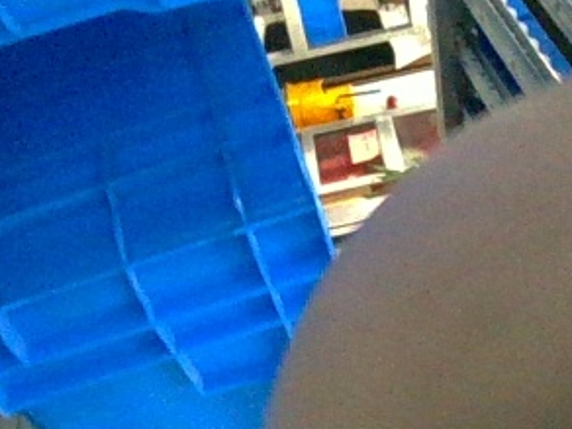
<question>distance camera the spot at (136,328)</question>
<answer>Around 33.4cm</answer>
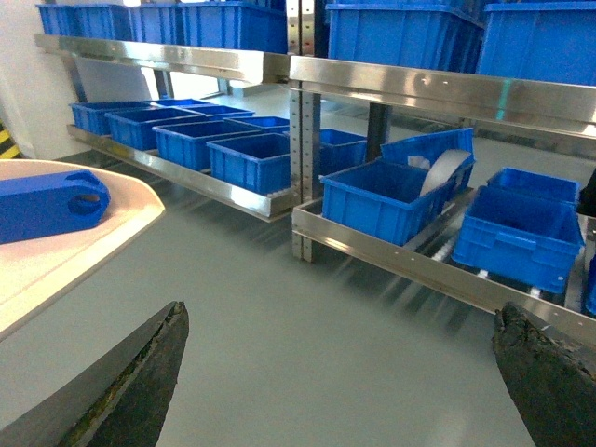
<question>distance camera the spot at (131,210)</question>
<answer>Around 34.2cm</answer>
